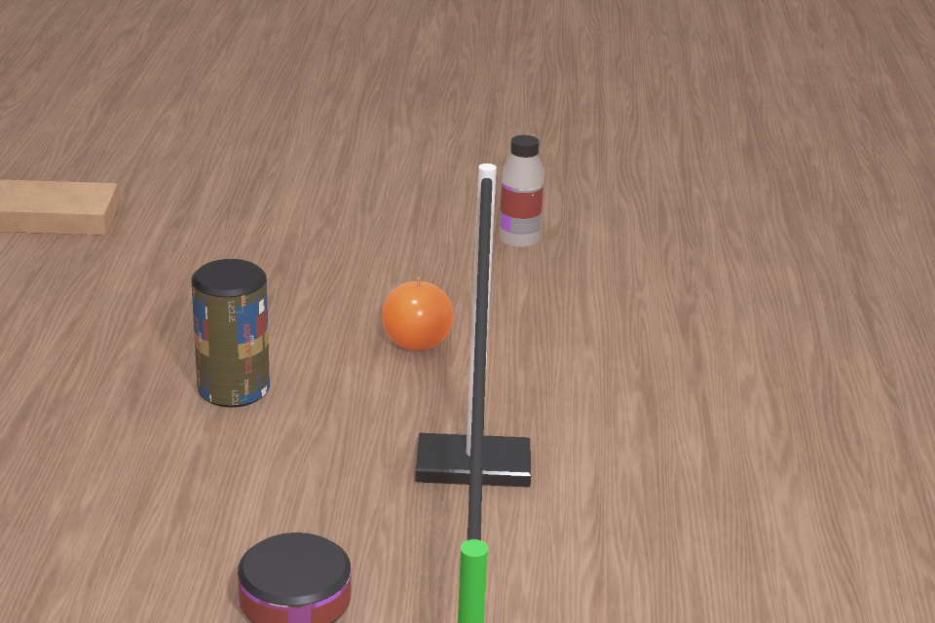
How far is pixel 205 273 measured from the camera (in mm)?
1414

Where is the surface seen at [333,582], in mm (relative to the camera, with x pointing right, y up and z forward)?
(-100, -202, 1188)

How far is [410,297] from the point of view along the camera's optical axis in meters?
1.52

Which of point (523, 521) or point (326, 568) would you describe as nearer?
point (326, 568)

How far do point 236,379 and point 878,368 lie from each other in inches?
24.31

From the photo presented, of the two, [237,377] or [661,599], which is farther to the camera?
[237,377]

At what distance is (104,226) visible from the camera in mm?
1727

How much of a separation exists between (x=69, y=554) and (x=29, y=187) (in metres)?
0.63

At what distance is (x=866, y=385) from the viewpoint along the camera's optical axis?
1.52 meters

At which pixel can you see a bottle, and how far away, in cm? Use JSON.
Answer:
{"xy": [522, 194], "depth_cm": 171.4}

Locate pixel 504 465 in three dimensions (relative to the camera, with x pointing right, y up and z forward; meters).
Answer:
(0.032, -0.131, 1.360)

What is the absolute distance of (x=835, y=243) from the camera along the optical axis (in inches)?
70.06

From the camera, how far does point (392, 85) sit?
7.020 ft

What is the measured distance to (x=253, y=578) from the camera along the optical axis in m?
1.19

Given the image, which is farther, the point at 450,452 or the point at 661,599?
the point at 450,452

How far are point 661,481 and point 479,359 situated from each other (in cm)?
29.1

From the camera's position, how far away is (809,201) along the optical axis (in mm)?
1871
